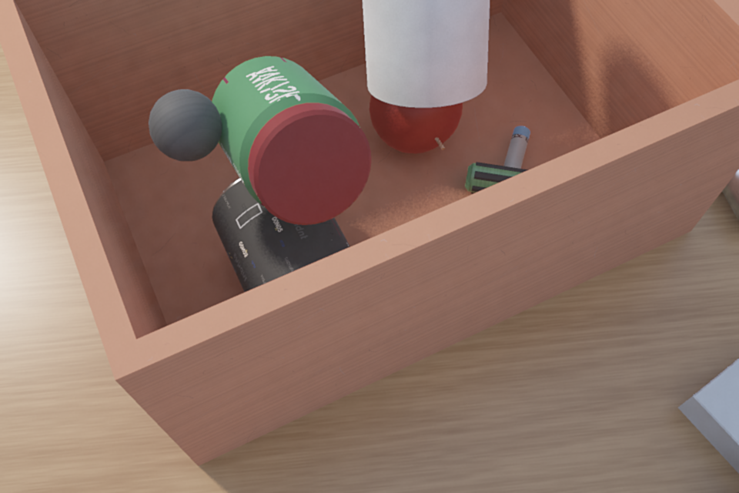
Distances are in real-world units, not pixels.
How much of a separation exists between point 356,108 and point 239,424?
0.900 feet

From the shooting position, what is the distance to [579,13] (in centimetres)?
53.7

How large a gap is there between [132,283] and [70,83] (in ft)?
0.559

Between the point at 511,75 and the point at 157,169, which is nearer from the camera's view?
the point at 157,169

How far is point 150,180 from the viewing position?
55.9cm

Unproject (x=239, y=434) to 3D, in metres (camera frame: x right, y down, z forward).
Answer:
(-0.078, 0.113, 0.448)

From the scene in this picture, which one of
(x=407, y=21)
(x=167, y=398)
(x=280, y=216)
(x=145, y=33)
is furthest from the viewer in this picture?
(x=145, y=33)

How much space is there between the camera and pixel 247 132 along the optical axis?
384mm

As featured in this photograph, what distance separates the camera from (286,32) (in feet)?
1.784

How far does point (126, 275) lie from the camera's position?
390 mm

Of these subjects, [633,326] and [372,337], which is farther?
[633,326]

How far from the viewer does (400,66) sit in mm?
452

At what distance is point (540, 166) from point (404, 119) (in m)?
0.173

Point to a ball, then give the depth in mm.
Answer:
[185, 125], 396 mm

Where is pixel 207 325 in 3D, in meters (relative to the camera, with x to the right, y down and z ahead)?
(-0.071, 0.034, 0.324)

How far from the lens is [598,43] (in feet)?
1.739

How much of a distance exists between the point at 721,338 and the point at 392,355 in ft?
0.748

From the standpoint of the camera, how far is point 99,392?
1.589 ft
